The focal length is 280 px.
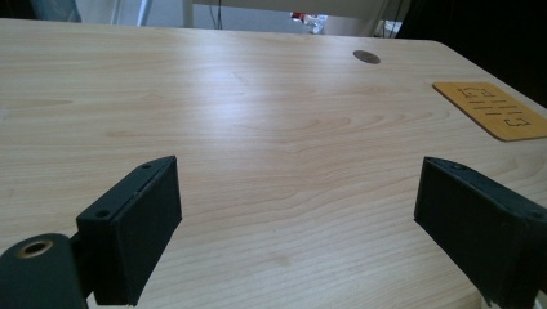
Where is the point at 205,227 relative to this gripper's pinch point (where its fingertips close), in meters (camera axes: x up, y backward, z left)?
(-0.046, -0.090, 0.059)

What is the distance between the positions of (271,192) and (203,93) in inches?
6.11

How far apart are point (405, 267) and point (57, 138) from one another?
30.3 cm

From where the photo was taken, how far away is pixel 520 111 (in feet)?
1.40

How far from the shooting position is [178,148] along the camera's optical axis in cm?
25.5

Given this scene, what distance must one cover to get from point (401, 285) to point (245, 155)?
0.536 feet

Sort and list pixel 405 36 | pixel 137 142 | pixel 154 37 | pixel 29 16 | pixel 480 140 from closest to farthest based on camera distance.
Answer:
pixel 137 142 < pixel 480 140 < pixel 154 37 < pixel 29 16 < pixel 405 36

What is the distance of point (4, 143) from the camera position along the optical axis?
0.23m

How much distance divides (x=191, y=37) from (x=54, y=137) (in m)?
0.25

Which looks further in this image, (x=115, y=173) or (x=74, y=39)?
(x=74, y=39)

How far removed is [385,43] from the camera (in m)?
0.55

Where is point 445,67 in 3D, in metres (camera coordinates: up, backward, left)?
(0.160, -0.510, -0.316)

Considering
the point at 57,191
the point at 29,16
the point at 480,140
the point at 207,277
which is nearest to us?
the point at 207,277

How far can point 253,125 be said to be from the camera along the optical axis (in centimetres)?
29.6

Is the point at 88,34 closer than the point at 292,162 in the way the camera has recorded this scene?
No

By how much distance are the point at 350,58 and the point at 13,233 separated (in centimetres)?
46.3

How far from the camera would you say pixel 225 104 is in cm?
31.3

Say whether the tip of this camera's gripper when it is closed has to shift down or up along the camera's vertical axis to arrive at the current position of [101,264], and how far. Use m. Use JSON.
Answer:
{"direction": "down", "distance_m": 0.018}

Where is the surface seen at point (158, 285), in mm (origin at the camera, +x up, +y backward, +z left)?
(-81, -171, 71)

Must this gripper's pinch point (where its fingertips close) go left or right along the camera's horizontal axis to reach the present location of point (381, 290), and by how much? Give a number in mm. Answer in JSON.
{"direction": "right", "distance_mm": 65}

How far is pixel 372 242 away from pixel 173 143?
0.627ft

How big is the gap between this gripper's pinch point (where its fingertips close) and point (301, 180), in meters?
0.14

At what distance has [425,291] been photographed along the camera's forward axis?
0.20 m

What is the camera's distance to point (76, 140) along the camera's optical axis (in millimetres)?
240

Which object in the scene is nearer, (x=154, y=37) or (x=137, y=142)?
(x=137, y=142)

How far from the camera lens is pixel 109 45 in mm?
363

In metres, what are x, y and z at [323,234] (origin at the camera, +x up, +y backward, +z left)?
(-0.062, -0.216, -0.038)
